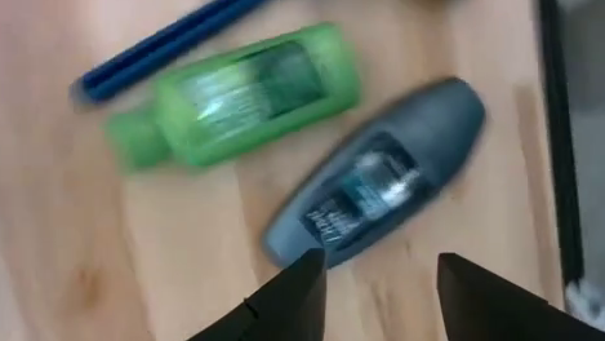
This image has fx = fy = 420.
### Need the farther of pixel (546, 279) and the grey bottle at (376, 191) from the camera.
Pixel (546, 279), it's more distant.

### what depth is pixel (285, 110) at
I'd estimate 16.8 cm.

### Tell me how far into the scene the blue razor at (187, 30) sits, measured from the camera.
Roughly 17.8 cm from the viewpoint.

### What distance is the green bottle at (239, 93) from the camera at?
16.1 cm or so.

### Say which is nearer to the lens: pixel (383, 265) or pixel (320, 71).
Pixel (320, 71) is in front.

